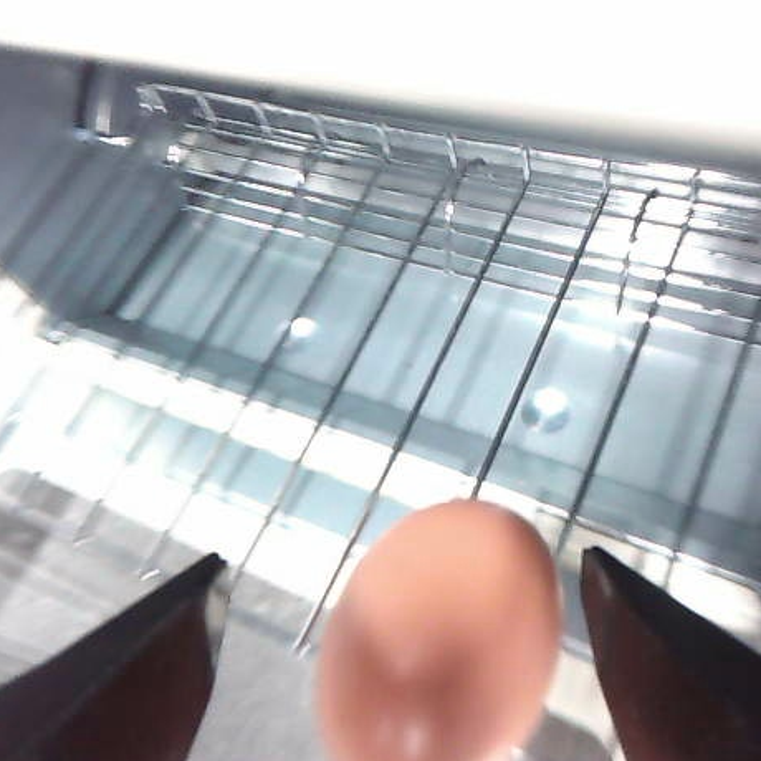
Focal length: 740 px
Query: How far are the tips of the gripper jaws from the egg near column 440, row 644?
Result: 1.9cm
